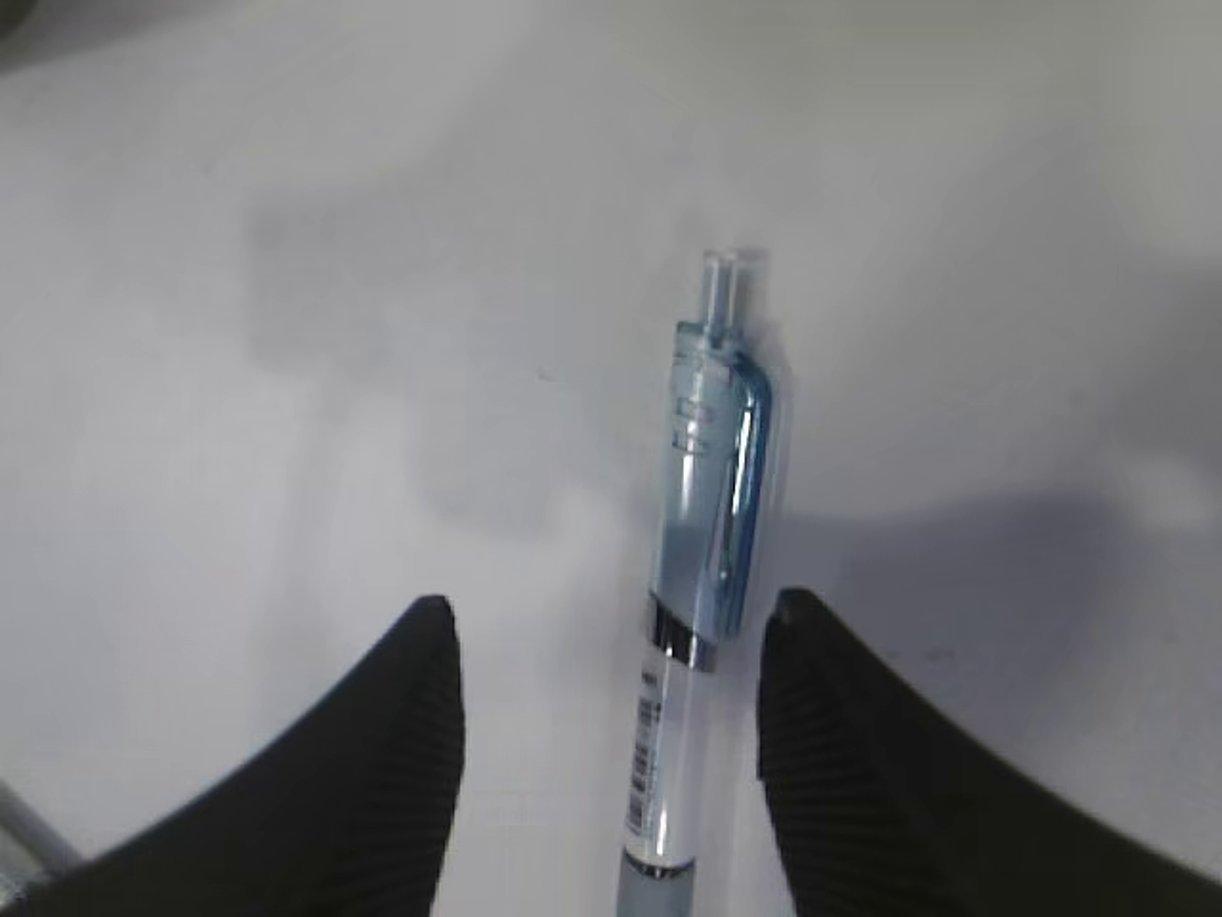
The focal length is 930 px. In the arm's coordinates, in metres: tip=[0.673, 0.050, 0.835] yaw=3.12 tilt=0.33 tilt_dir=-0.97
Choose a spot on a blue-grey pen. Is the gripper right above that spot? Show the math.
Blue-grey pen: at (718, 405)
Where the gripper would land: (640, 545)
Offset right in the image ≈ 0.012 m
Offset up in the image ≈ 0.024 m
Image right, in the arm's axes = (cos(yaw), sin(yaw)) = (cos(3.12), sin(3.12)) = (-1.000, 0.022)
Image up, in the arm's axes = (-sin(yaw), cos(yaw)) = (-0.022, -1.000)
Move = offset right × image right + offset up × image up = 0.012 × (-1.000, 0.022) + 0.024 × (-0.022, -1.000) = (-0.013, -0.024) m
New position = tip + move = (0.673, 0.050) + (-0.013, -0.024) = (0.660, 0.026) m
Length of the move = √((-0.013)² + (-0.024)²) = 0.027 m
Lined up (within 0.02 m)? 0.027 ≥ 0.02, so no
